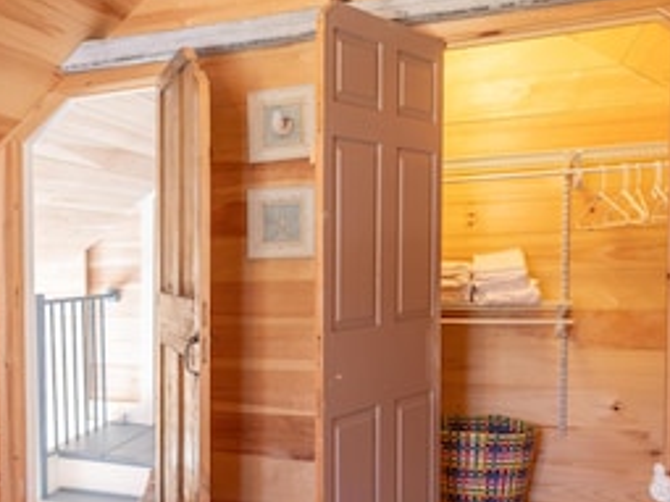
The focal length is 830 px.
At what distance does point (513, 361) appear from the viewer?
13.0ft

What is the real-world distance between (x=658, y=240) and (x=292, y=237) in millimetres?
1580

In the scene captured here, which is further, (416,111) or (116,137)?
(116,137)

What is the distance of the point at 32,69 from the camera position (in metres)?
3.35

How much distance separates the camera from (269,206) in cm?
336

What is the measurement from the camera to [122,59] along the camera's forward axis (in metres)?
3.45

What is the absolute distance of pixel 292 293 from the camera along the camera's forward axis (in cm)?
334

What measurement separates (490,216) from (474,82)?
61cm

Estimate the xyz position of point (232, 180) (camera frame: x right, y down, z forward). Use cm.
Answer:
(-43, -28, 340)

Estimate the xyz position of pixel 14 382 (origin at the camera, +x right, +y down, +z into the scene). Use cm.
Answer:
(-146, 59, 356)

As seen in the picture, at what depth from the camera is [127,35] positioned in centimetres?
347

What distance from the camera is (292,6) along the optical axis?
3320mm

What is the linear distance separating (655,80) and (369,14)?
1616 millimetres

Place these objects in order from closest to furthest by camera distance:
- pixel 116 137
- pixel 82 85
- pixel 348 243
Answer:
1. pixel 348 243
2. pixel 82 85
3. pixel 116 137

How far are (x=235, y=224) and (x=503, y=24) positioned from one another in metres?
1.19

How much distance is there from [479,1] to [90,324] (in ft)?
11.3

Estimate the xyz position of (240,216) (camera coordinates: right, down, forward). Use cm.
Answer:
(-40, -13, 340)

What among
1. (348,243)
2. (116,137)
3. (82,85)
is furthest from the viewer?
(116,137)

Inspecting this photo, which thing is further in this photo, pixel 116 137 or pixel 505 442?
pixel 116 137

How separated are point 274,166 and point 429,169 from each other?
0.61 m

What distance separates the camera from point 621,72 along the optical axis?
392cm

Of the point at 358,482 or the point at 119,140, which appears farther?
the point at 119,140

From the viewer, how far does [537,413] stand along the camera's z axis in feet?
12.9
